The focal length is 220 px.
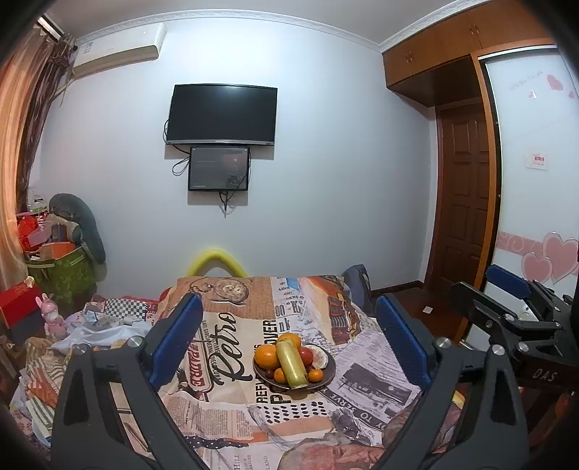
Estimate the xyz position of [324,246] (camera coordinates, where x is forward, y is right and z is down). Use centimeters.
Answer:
(173.7, 27.0, 10.1)

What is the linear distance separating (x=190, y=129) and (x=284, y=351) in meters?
1.372

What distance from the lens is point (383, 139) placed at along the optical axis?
173.2cm

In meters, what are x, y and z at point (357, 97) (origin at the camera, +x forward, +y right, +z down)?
(1.586, 0.579, -1.166)

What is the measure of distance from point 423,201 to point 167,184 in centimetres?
232.9

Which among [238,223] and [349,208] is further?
[349,208]

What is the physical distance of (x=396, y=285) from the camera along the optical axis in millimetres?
2108

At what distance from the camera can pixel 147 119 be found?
1163 millimetres

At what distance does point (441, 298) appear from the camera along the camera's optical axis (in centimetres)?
187.9

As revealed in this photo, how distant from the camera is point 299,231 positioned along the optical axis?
1.653 metres

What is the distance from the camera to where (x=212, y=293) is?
719 millimetres

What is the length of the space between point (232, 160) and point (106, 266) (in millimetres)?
1248

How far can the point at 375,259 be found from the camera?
193.2 cm

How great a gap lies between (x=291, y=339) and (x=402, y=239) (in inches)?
74.51

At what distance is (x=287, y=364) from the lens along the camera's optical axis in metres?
0.394

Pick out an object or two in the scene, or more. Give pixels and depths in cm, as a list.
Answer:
- printed retro cloth (224, 322): 60.4 cm
- wooden door (463, 202): 163.3 cm
- TV (223, 115): 126.8 cm
- red tomato (306, 354): 46.9 cm

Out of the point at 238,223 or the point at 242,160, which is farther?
the point at 238,223

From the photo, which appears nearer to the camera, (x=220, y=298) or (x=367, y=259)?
(x=220, y=298)
